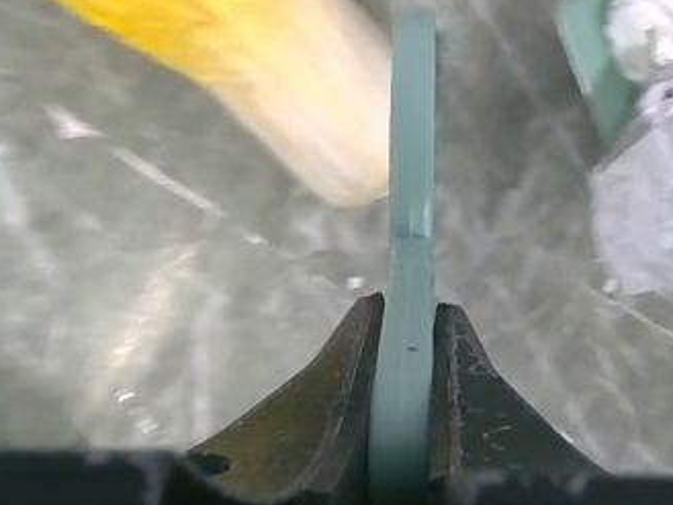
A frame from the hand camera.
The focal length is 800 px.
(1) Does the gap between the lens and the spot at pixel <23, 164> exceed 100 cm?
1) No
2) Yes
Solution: 1
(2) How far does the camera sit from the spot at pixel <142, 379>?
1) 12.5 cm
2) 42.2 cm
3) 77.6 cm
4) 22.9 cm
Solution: 2
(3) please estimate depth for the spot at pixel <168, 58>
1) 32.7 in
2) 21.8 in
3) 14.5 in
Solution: 3
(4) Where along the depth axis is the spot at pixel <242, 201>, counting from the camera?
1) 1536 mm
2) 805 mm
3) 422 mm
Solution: 3
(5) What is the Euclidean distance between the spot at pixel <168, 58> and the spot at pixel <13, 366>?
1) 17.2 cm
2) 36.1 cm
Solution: 1
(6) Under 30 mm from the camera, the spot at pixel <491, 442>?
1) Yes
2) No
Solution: 2
